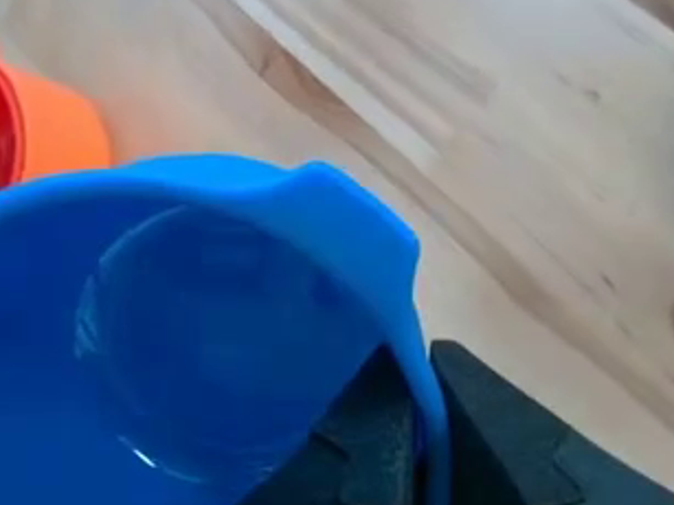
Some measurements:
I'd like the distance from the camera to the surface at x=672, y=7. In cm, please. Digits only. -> 22.4
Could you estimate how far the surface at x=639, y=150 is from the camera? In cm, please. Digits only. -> 22.7
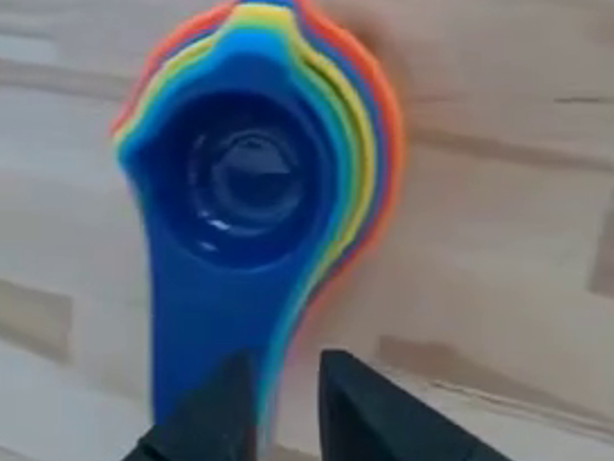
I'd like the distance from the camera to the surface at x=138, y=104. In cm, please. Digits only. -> 20.9
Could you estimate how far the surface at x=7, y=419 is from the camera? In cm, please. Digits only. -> 31.9
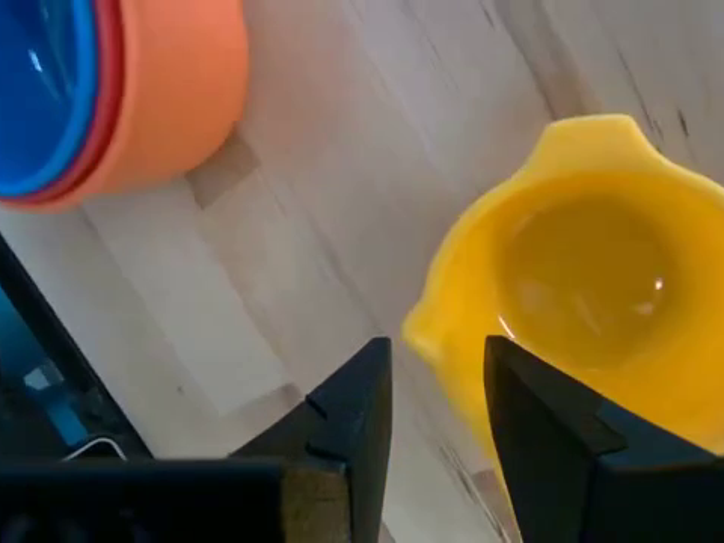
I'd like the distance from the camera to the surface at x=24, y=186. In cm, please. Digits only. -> 12.1
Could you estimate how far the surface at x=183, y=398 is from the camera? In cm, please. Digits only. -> 21.0
